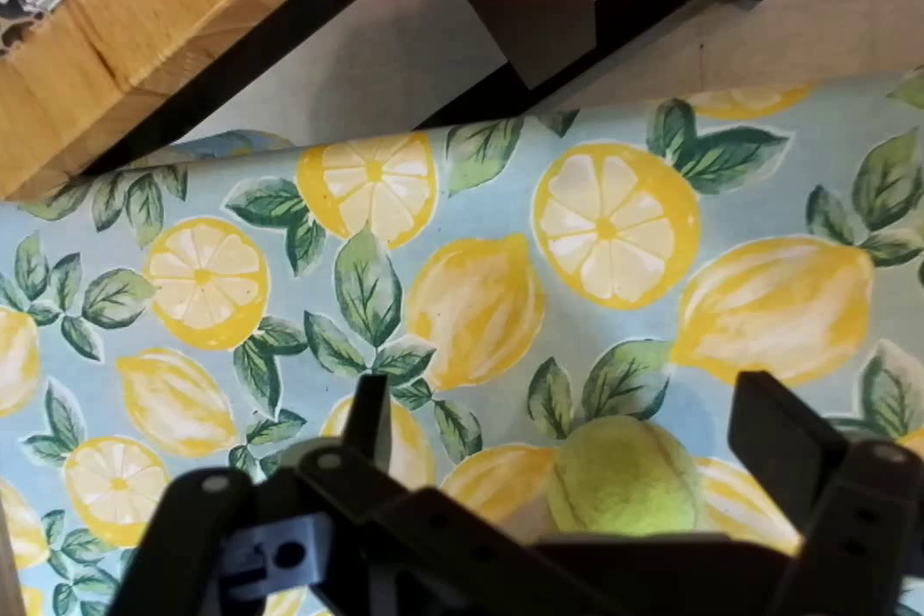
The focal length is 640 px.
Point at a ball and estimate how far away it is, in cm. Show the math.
Location: (624, 479)
Opposite edges: (554, 471), (699, 480)
Span in the image = √((699 - 554)² + (480 - 471)²) = 145 px
Real span ≈ 5.9 cm
Distance from the camera = focal length · real span / span in the image = 640 · 5.9 / 145 = 26.0 cm
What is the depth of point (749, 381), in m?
0.151
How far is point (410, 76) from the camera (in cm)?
107.5
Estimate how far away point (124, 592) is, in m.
0.084
